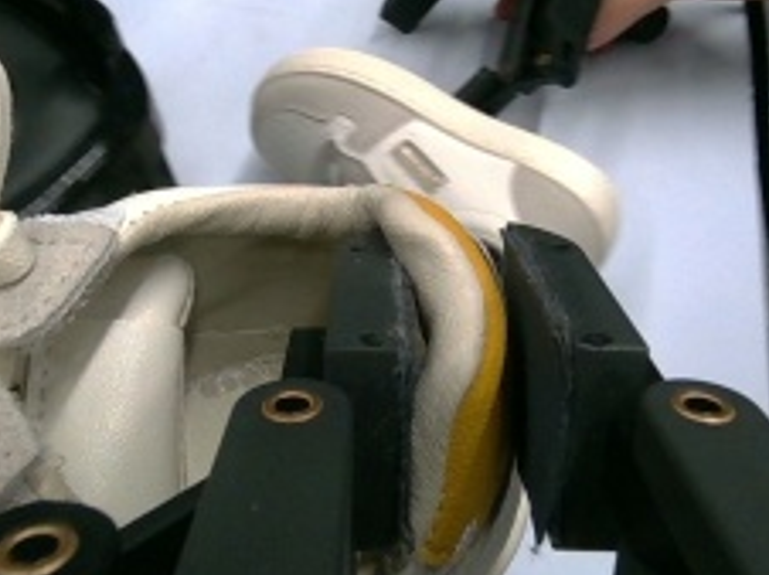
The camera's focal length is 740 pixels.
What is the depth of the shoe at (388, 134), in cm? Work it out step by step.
Physical size ≈ 15.1 cm
Opposite edges: (258, 96), (617, 202)
Apparent size = √((617 - 258)² + (202 - 96)²) = 374 px
Depth = focal length · physical size / apparent size = 740 · 15.1 / 374 = 29.9 cm
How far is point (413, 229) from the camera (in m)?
0.099
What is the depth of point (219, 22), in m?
0.448
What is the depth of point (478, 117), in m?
0.281
